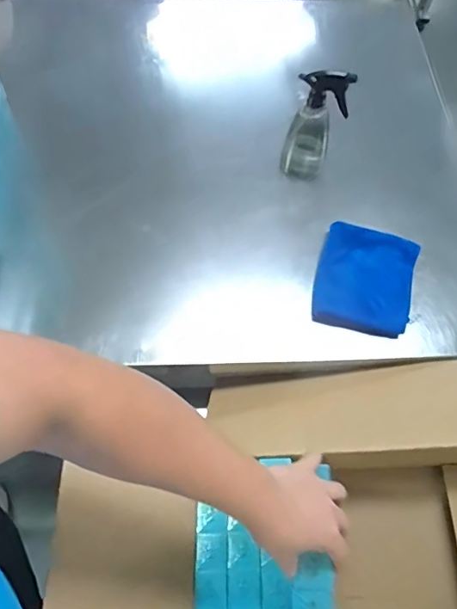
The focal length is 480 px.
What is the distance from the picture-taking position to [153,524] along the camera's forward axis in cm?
61.5

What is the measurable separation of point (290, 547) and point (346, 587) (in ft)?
0.935

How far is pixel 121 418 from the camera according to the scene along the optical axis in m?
0.376

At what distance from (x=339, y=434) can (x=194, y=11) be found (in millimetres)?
993

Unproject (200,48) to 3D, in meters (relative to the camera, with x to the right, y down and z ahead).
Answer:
(-0.066, -0.597, 1.120)

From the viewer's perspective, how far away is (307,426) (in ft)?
2.283

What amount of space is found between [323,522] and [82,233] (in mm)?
629

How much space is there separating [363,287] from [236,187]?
30.5 centimetres

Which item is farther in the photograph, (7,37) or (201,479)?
(7,37)

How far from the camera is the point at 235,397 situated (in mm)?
769

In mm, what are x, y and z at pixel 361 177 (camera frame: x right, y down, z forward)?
(264, -253, 955)

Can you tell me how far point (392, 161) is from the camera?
3.348 feet

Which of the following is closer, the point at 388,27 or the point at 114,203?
the point at 114,203

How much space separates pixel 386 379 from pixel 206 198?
1.454ft

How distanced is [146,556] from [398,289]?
0.537 meters

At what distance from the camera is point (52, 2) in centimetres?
113.8

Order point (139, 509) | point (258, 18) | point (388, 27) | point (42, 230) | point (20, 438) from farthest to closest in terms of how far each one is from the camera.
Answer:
point (388, 27), point (258, 18), point (42, 230), point (139, 509), point (20, 438)

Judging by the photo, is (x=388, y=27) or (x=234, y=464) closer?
(x=234, y=464)

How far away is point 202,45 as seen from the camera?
112.2cm

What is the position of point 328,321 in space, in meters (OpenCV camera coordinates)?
(0.158, 0.026, 0.757)

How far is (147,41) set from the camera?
1079 millimetres

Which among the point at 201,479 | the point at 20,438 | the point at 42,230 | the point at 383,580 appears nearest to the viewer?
the point at 20,438

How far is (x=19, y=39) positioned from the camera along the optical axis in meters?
1.179
